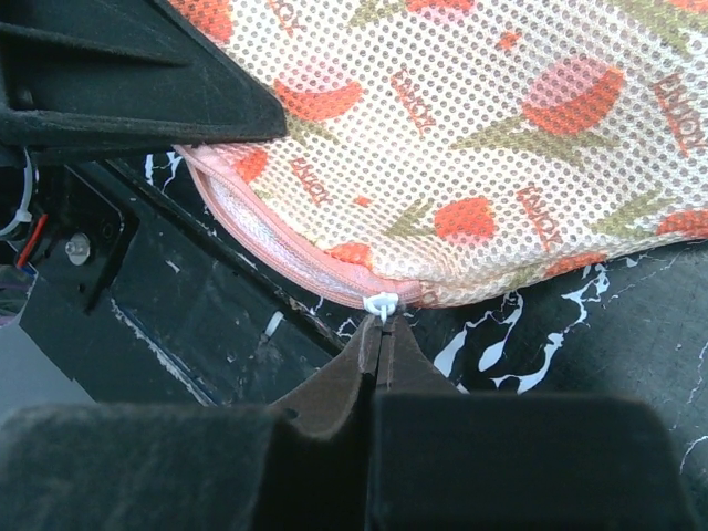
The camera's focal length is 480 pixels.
Compared with the fingertips, the zipper sits off to the side by 1.0cm to the left.
The along-axis distance from the fingertips to the zipper works out to 1.0cm.
The bag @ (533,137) sits 7.6cm from the gripper's fingertips.
